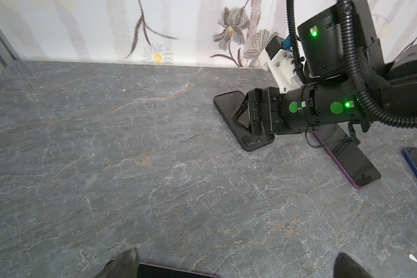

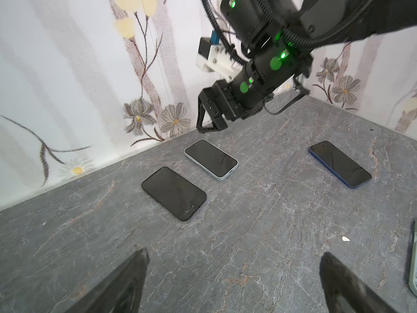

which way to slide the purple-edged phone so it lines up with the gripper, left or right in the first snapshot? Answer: left
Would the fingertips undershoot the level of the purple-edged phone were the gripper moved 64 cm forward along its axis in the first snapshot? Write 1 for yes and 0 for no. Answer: 0
